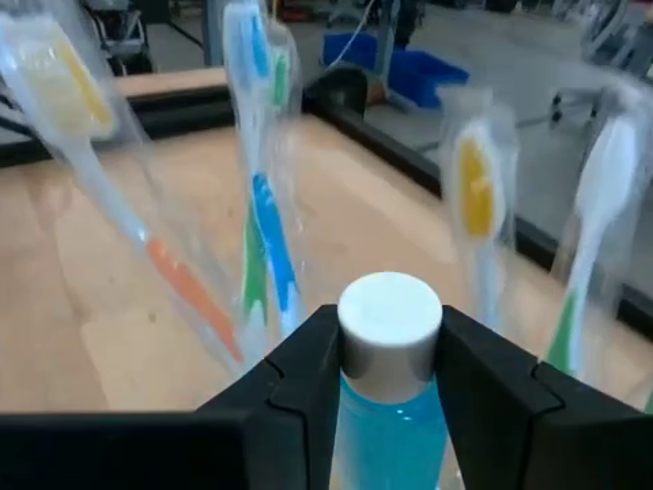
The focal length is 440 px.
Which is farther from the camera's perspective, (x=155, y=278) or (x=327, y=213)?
(x=327, y=213)

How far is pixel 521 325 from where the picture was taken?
28.6cm

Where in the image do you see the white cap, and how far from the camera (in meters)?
[389, 324], 0.090 meters

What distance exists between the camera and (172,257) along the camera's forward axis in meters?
0.301

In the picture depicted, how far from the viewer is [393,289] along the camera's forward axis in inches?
3.89

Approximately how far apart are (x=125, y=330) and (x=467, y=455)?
0.227 m

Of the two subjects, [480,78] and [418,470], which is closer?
[418,470]

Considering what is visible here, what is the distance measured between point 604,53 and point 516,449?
332.6 cm

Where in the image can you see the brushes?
[261, 162]

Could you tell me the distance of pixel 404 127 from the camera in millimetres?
2634

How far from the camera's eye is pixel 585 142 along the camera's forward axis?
273.7 centimetres

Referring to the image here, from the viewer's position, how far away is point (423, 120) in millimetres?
2757

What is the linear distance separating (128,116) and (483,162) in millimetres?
407

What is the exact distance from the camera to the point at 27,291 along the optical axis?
0.273 metres

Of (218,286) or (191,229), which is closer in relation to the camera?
(218,286)

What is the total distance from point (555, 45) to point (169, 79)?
16.339ft

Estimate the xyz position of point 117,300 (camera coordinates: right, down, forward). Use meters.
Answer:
(-0.128, 0.034, 0.274)

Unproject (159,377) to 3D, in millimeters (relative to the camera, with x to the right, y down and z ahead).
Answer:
(-88, 70, 235)

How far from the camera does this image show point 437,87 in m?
2.807
